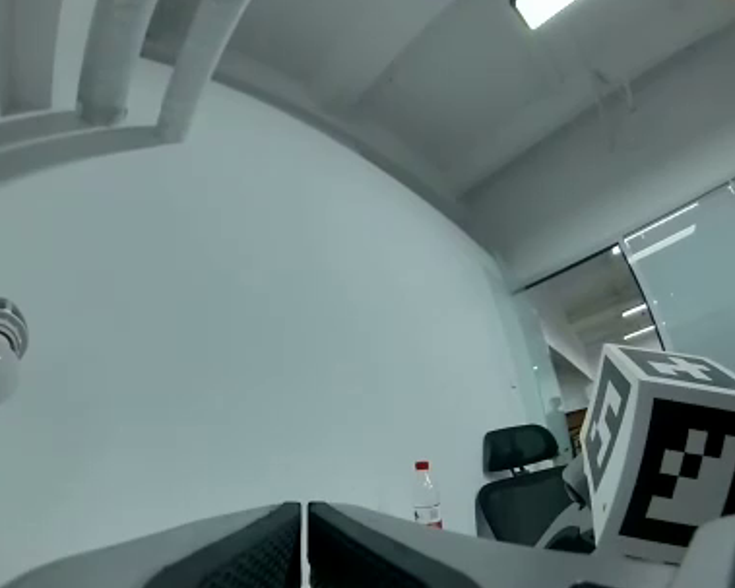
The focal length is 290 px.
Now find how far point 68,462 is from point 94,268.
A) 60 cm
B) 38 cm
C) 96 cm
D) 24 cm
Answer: B) 38 cm
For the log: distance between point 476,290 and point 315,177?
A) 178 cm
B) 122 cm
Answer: B) 122 cm
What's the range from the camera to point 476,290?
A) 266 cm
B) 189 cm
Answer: B) 189 cm
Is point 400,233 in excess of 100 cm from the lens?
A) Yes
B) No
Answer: A) Yes
